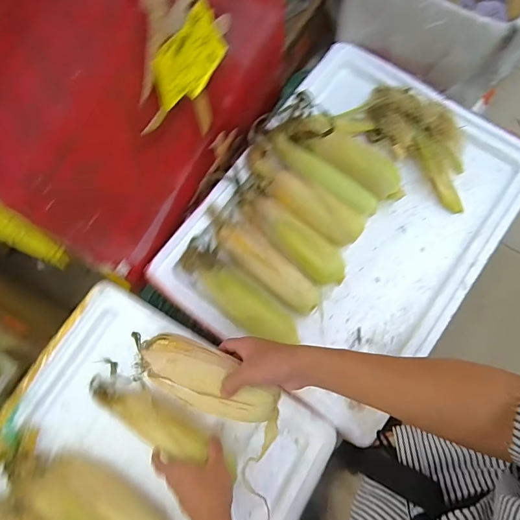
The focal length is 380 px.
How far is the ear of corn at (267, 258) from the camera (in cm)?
63.2
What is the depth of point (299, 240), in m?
0.622
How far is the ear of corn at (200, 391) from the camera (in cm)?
49.2
